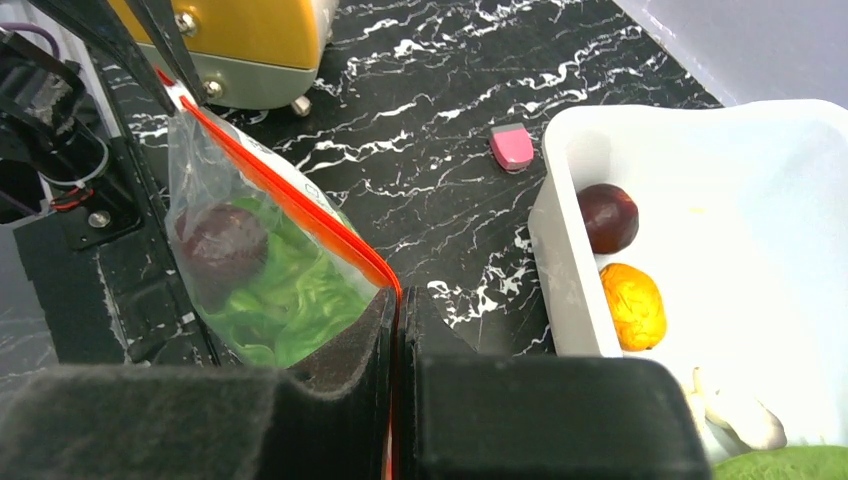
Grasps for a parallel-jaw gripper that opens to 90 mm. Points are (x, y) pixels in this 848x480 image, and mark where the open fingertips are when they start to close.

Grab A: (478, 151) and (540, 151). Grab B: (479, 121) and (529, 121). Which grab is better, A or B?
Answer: A

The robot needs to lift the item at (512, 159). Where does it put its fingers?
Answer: [[485, 155], [534, 147]]

